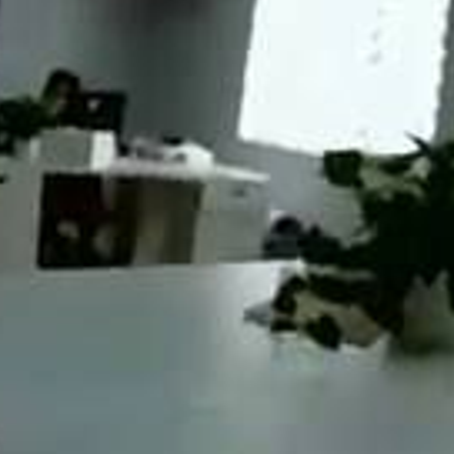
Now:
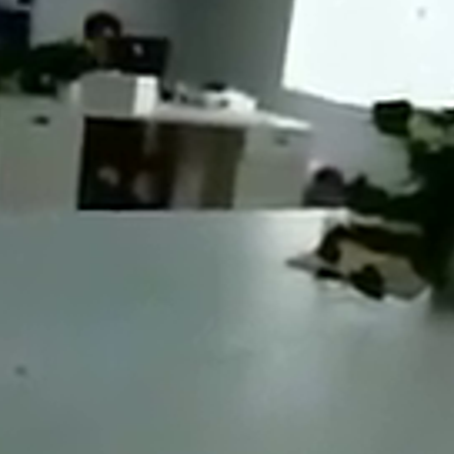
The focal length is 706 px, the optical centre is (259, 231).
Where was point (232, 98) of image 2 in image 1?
[188, 152]
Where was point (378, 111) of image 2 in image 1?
[329, 162]
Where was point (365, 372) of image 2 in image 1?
[325, 420]
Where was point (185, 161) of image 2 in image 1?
[145, 216]
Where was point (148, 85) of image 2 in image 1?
[105, 140]
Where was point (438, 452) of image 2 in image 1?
out of view
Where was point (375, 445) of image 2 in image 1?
out of view
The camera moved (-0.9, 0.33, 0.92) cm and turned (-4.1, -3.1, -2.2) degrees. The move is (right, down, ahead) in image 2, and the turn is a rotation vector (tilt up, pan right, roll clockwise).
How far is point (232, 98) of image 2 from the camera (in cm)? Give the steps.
Same point in image 1: (188, 152)
Lens distortion: small
Corrected for the turn = (188, 152) rotated by (4.1, 3.1, 2.2) degrees = (230, 99)
Shift in x = 230 - 232 = -2 px, too small to triangulate
Depth by eye ≈ 385.6 cm
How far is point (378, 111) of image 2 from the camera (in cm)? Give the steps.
Same point in image 1: (329, 162)
Lens distortion: small
Corrected for the turn = (329, 162) rotated by (4.1, 3.1, 2.2) degrees = (372, 113)
Shift in x = 372 - 378 = -6 px, too small to triangulate
Depth by eye ≈ 104.2 cm
